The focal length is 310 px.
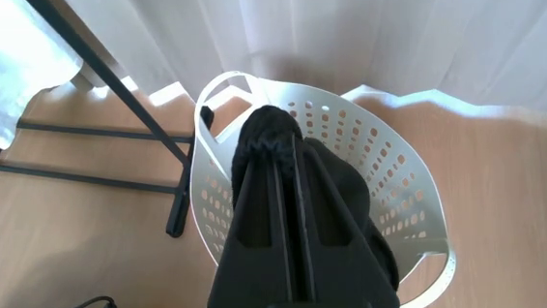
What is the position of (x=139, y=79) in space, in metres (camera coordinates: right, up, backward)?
(-0.406, 0.225, -0.946)

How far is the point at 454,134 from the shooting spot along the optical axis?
2.916ft

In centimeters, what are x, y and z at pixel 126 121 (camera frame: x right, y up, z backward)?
(-48.2, 10.7, -101.5)

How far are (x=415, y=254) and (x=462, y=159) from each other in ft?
1.58

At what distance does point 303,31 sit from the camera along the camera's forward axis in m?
0.74

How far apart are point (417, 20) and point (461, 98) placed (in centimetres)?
32.6

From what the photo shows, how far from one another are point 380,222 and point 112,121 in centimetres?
87.1

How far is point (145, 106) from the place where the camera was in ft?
3.40

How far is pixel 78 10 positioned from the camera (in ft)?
2.27

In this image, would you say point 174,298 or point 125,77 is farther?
point 125,77

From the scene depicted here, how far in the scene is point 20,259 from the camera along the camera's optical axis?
0.85 metres

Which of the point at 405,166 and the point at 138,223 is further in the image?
the point at 138,223

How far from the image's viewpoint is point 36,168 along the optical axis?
97.8 centimetres

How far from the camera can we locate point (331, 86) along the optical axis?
897 millimetres

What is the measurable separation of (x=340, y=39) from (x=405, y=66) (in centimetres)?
18.7

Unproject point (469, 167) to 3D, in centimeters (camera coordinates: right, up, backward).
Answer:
(51.5, -3.5, -84.2)

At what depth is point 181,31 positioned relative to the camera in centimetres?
75.9

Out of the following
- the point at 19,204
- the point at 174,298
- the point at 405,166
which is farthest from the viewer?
the point at 19,204

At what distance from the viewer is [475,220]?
77.8 centimetres

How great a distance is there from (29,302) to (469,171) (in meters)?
1.21

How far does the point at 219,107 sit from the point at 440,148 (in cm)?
65.1

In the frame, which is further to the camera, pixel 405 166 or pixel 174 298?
pixel 174 298

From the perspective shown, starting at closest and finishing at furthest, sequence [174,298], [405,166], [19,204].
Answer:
[405,166] → [174,298] → [19,204]
